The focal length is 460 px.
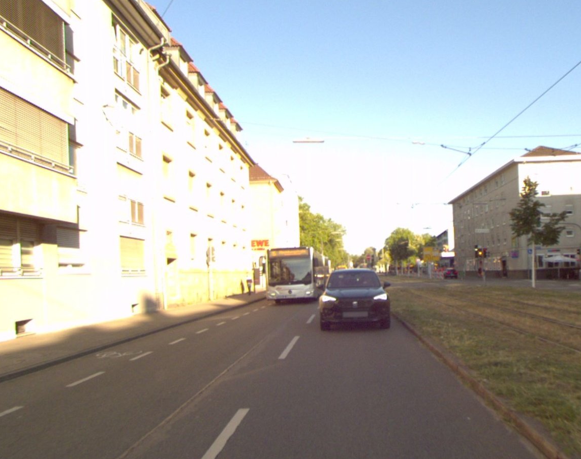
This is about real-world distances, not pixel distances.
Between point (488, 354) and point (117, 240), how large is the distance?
1362 cm

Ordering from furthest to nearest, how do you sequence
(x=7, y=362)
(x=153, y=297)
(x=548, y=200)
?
(x=548, y=200), (x=153, y=297), (x=7, y=362)

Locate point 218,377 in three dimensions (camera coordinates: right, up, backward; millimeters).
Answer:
(-1114, -2428, -7496)

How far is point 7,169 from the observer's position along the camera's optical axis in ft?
36.7

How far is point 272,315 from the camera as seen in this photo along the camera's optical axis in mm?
18459

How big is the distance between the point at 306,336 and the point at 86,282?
303 inches

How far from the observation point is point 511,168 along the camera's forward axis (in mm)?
57349

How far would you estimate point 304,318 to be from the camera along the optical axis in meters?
16.7

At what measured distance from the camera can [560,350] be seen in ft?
27.9

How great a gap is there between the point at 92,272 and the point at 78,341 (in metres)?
3.83

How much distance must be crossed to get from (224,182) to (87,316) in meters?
19.3

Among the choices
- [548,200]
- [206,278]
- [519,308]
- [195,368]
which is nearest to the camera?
[195,368]

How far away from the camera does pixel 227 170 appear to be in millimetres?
34252

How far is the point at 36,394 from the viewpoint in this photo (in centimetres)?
725

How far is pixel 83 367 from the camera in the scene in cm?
929

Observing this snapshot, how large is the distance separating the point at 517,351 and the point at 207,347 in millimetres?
6830

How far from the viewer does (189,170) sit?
26108mm

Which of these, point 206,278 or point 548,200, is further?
point 548,200

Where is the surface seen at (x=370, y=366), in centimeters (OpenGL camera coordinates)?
(150, -252, -817)

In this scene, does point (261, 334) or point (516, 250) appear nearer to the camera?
point (261, 334)

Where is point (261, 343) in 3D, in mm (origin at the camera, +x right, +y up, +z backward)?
(-632, -2775, -11066)

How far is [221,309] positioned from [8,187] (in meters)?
12.5

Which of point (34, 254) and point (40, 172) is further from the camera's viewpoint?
point (34, 254)
